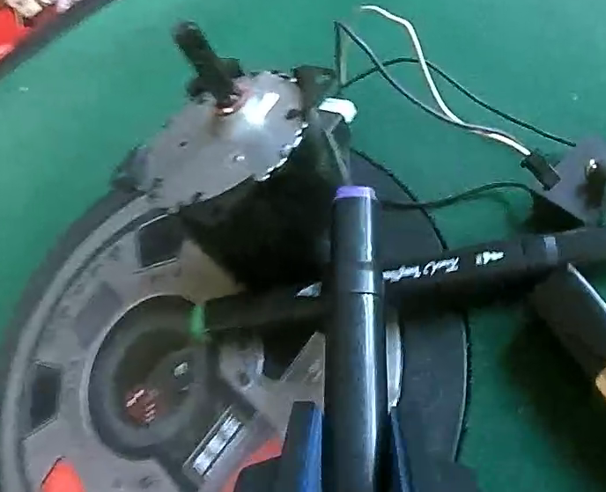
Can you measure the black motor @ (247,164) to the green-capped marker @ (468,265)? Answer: About 72 mm
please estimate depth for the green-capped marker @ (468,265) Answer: About 159 mm
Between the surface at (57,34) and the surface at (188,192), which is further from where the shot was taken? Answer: The surface at (57,34)
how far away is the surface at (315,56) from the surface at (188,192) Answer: About 145 mm
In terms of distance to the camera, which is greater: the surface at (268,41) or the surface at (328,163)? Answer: The surface at (268,41)
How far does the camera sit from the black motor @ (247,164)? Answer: About 160 mm
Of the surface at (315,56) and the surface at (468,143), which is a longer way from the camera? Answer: The surface at (315,56)
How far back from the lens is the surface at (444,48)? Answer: About 240 mm
